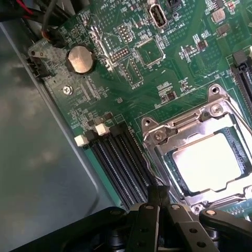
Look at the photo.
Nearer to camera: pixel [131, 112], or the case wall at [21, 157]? Weighing pixel [131, 112] against the case wall at [21, 157] for camera distance, the nearer is the case wall at [21, 157].
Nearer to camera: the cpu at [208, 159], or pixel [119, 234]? Weighing the cpu at [208, 159] against pixel [119, 234] for camera distance, the nearer is pixel [119, 234].
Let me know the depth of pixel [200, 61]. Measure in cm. Seen from the camera, pixel [200, 61] lies at a depth of 14.3 centimeters.
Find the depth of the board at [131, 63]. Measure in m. From the lens, the board at [131, 63] is about 0.156 meters away.
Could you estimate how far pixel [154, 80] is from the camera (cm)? Relative to the camera, pixel [154, 80] sits at a depth of 15.5 centimeters.
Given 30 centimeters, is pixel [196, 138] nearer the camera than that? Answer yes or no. Yes.
